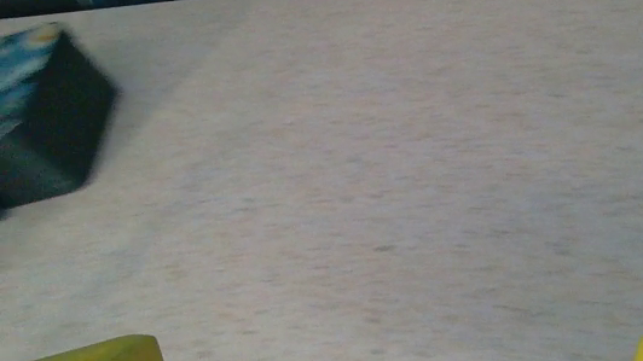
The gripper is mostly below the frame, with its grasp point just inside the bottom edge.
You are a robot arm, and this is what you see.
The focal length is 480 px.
so is the blurred box at pixel (42, 123) left of the tool tip or what
Answer yes or no. yes
Looking at this photo, what's the depth of the blurred box at pixel (42, 123)? (Unit: cm) A rough figure will do. Roughly 35 cm.
